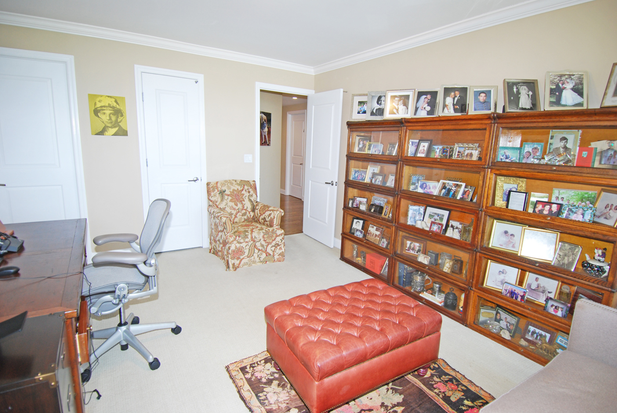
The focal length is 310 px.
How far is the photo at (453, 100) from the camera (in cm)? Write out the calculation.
Edges: (454, 85), (454, 115)
True span: about 23.9 cm
Span in the image = 115 - 85 = 30 px
Depth = focal length * true span / span in the image = 310 * 23.9 / 30 = 247.0 cm
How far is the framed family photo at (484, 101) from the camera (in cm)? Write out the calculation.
Edges: (469, 100), (496, 100)
True span: about 20.6 cm
Span in the image = 496 - 469 = 27 px
Depth = focal length * true span / span in the image = 310 * 20.6 / 27 = 236.5 cm
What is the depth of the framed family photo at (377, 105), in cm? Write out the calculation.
Edges: (376, 91), (374, 119)
True span: about 29.7 cm
Span in the image = sqrt((376 - 374)^2 + (119 - 91)^2) = 28 px
Depth = focal length * true span / span in the image = 310 * 29.7 / 28 = 328.8 cm
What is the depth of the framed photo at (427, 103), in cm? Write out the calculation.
Edges: (425, 90), (425, 116)
True span: about 23.2 cm
Span in the image = 116 - 90 = 26 px
Depth = focal length * true span / span in the image = 310 * 23.2 / 26 = 276.6 cm
